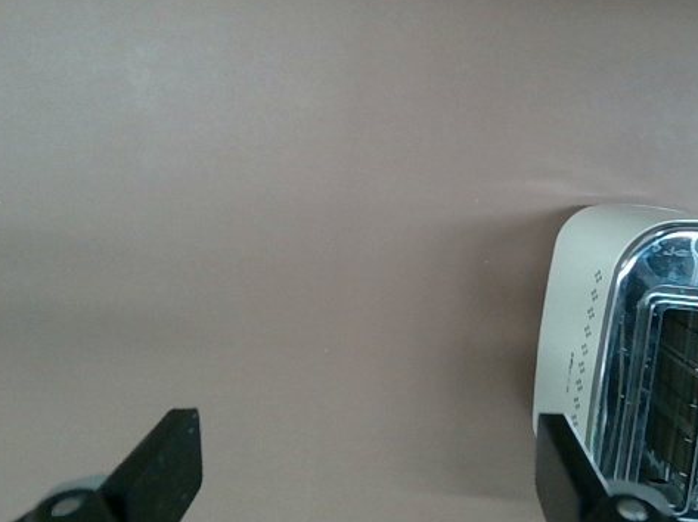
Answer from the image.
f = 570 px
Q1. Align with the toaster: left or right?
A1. Right.

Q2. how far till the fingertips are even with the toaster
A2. 21.8 centimetres.

